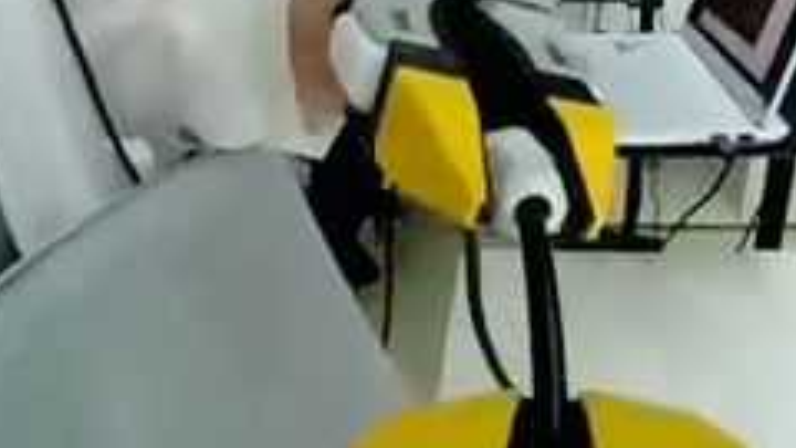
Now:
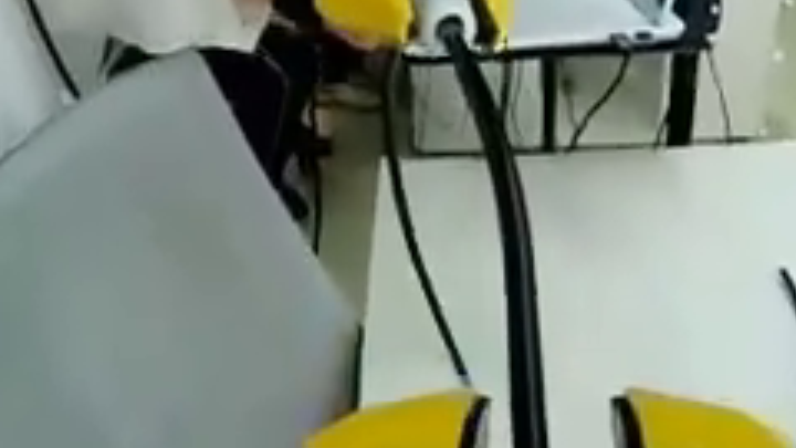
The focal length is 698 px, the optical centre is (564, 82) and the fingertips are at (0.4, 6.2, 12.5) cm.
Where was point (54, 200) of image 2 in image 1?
[104, 290]
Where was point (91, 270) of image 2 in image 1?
[138, 362]
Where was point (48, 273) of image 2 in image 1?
[91, 365]
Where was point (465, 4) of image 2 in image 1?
[554, 176]
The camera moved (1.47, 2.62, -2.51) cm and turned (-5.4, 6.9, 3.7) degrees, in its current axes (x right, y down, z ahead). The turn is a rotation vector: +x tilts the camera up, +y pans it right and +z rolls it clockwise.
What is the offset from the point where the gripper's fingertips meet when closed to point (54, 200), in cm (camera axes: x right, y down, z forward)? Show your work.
Same point in image 1: (104, 290)
Lens distortion: too large to triangulate
Depth ≈ 25.4 cm
Right of the camera ≈ -23.3 cm
Down from the camera ≈ 5.4 cm
From the fingertips = (right, down, depth) − fingertips = (-23.3, 5.4, 25.4) − (0.4, 6.2, 12.5) = (-23.7, -0.8, 12.9) cm
Between the fingers? no
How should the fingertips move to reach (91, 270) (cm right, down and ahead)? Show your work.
Same point in image 1: (138, 362)
Lens distortion: too large to triangulate
Depth ≈ 26.3 cm
Right of the camera ≈ -22.1 cm
Down from the camera ≈ 8.8 cm
From the fingertips = (right, down, depth) − fingertips = (-22.1, 8.8, 26.3) − (0.4, 6.2, 12.5) = (-22.5, 2.6, 13.8) cm
Between the fingers? no
